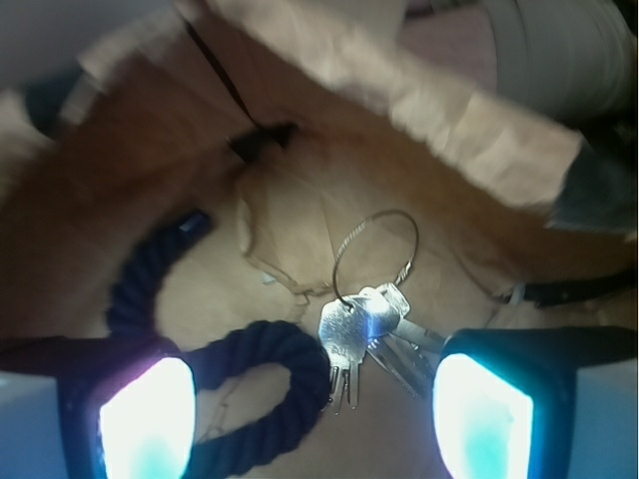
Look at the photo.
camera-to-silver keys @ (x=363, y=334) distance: 0.158m
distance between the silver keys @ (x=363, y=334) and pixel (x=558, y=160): 0.111m
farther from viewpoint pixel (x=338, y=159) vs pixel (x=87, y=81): Pixel (x=338, y=159)
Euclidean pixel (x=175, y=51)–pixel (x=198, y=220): 0.101m
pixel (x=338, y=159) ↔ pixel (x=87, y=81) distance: 0.125m
